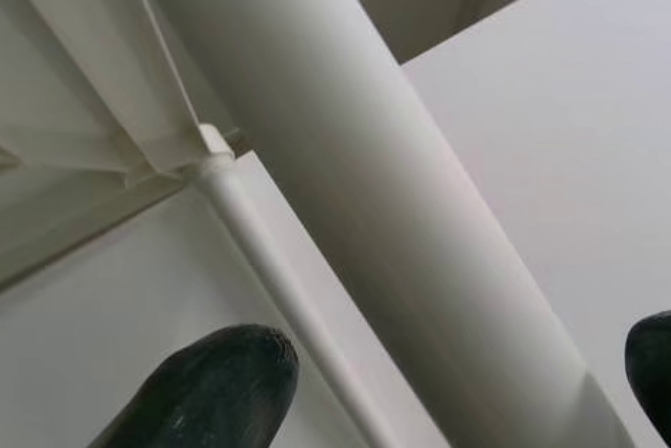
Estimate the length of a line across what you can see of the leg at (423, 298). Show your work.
True size ≈ 2.4 cm
Endpoints: (375, 331), (508, 243)
Size in pixels = √((508 - 375)² + (331 - 243)²) = 159 px
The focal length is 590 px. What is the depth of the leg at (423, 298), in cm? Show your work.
Distance from the camera = focal length · true size / size in pixels = 590 · 2.4 / 159 = 8.9 cm
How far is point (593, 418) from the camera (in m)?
0.087
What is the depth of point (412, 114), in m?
0.086
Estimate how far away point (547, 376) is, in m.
0.085
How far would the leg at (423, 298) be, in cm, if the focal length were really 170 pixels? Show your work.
Distance from the camera = focal length · true size / size in pixels = 170 · 2.4 / 159 = 2.6 cm
